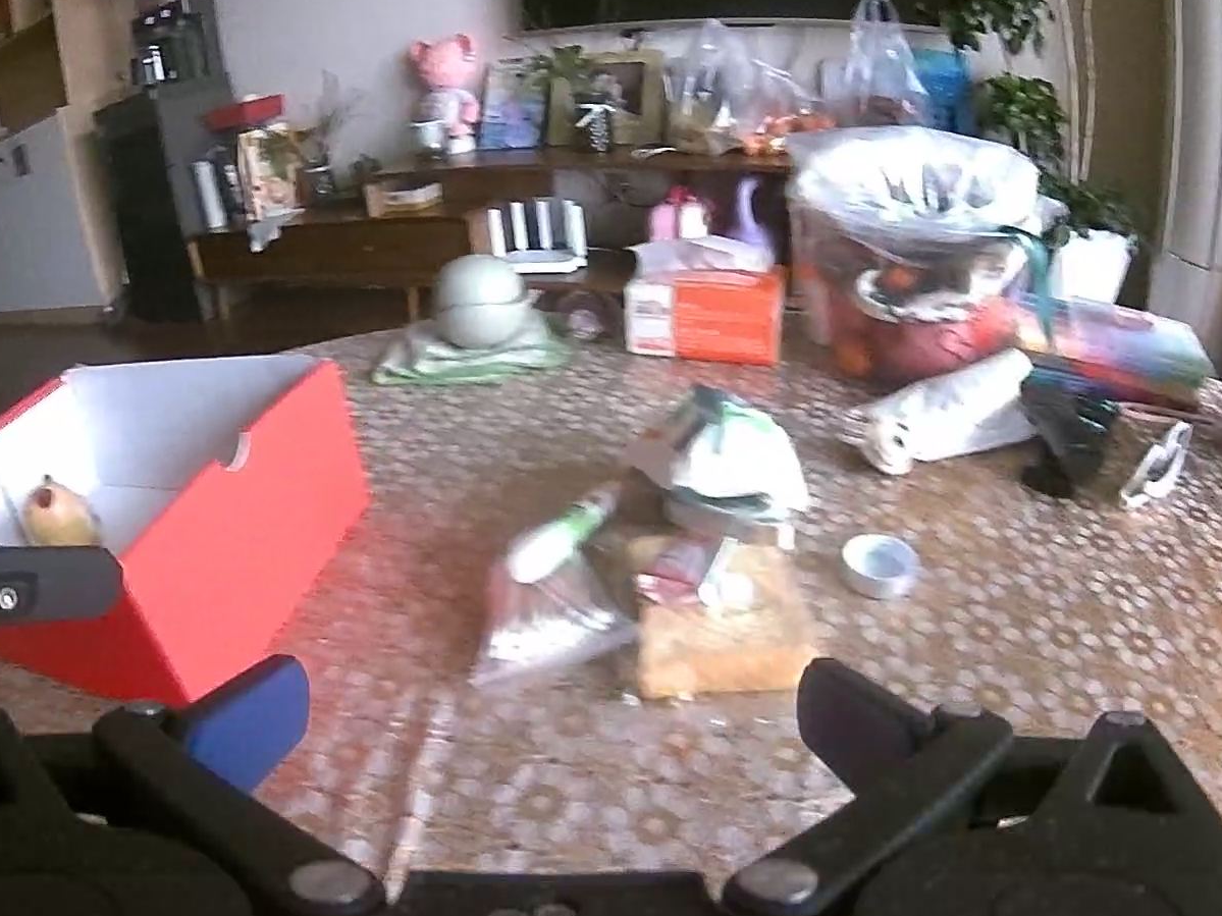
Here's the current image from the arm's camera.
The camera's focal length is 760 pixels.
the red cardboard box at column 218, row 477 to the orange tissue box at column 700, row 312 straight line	43cm
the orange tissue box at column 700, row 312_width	8cm
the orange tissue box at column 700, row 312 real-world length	14cm
